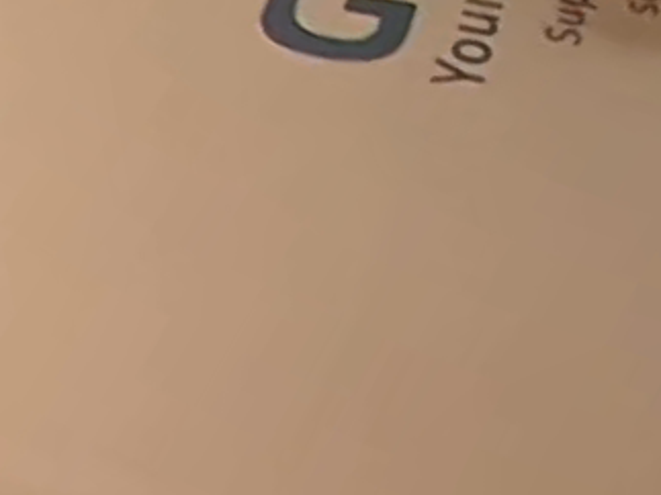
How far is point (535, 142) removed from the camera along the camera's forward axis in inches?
24.67

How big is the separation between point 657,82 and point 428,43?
4.48 inches

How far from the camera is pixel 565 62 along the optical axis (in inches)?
25.12

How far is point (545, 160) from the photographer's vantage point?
0.627 metres

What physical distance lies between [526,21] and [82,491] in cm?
32.4

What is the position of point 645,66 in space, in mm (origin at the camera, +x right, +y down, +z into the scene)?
(155, -89, 641)

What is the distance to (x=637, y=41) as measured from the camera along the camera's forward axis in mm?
645

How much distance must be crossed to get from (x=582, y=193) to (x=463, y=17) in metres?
0.107

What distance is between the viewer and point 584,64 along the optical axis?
63.9 centimetres

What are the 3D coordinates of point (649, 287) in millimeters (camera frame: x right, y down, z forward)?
(147, 18, 608)

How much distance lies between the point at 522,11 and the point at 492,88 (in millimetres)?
54

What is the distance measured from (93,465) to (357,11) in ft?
0.921

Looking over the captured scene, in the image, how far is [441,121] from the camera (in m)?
0.627

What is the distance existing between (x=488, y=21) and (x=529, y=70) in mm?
36

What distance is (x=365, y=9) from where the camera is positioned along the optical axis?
2.135 ft

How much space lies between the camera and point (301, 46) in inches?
25.05

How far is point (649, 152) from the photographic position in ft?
2.054

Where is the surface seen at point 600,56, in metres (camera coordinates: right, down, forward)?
(0.133, -0.094, 0.641)
